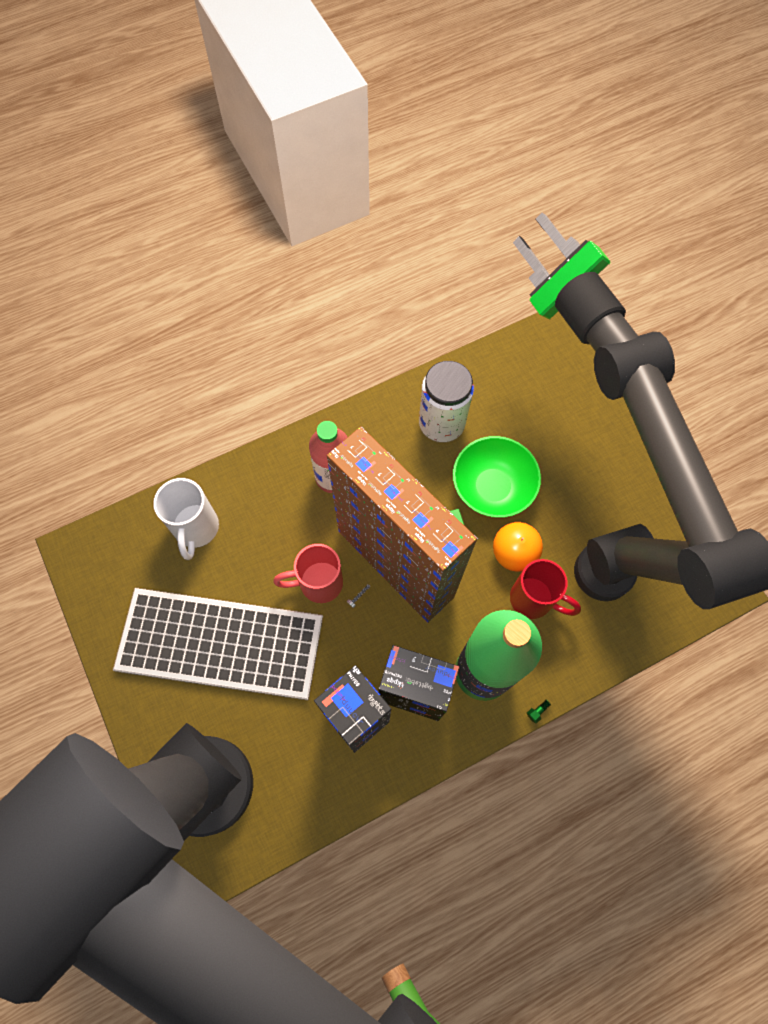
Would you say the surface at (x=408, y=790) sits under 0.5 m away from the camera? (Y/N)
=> N
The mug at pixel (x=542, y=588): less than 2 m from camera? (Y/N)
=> Y
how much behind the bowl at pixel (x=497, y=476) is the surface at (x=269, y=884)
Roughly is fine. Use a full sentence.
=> Compared with the bowl at pixel (x=497, y=476), the surface at (x=269, y=884) is farther from the lens by 0.4 m.
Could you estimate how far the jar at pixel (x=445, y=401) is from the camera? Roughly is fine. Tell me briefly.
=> The depth of the jar at pixel (x=445, y=401) is 1.2 m.
